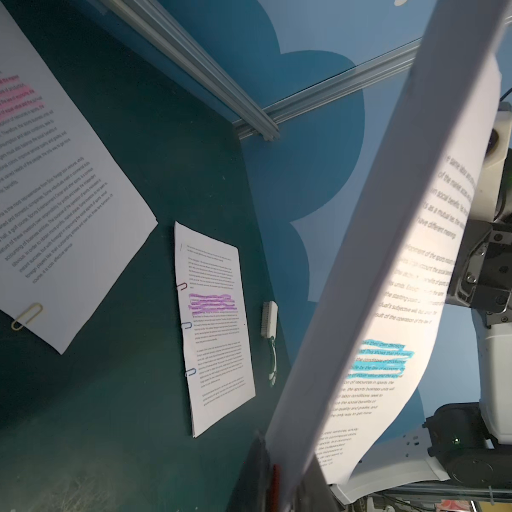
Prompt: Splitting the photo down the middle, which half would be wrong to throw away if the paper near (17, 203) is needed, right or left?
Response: Left.

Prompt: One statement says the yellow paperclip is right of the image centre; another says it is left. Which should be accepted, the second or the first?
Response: The second.

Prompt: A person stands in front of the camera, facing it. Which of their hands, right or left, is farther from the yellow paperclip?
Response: Left.

